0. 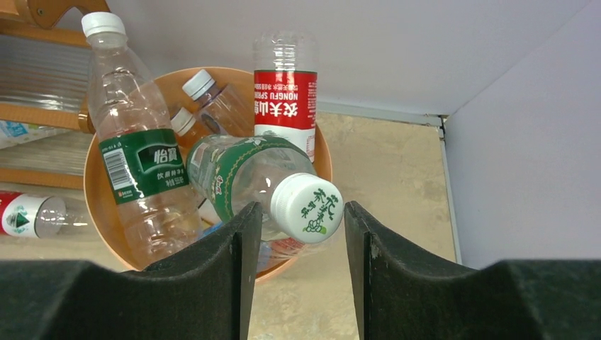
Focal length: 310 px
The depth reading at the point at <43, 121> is 14.6 inches.
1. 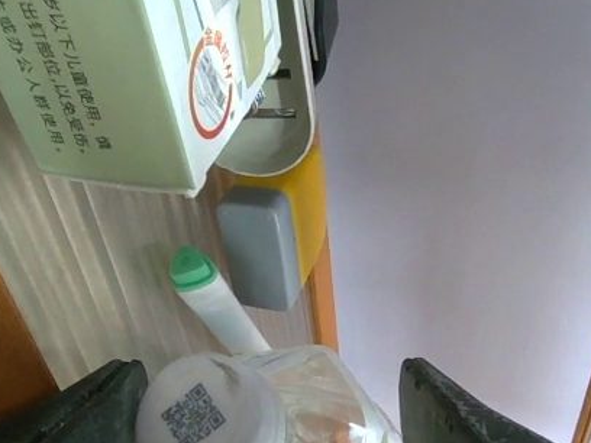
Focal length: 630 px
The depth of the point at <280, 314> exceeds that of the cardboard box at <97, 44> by 5.9 inches.
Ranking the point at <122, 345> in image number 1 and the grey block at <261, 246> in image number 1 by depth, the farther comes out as the grey block at <261, 246> in image number 1.
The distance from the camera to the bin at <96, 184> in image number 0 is 11.0 inches.
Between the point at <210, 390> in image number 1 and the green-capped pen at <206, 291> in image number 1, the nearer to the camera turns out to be the point at <210, 390> in image number 1.
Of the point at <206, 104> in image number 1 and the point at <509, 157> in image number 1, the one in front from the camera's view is the point at <206, 104> in image number 1.
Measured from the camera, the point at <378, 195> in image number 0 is 23.3 inches away.
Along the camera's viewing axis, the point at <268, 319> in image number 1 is 8.9 inches out.
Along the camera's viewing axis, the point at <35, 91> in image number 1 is 3.9 inches out.
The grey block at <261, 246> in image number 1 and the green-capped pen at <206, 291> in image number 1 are 1.1 inches apart.
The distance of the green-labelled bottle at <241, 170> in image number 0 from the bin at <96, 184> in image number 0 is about 7.8 inches.
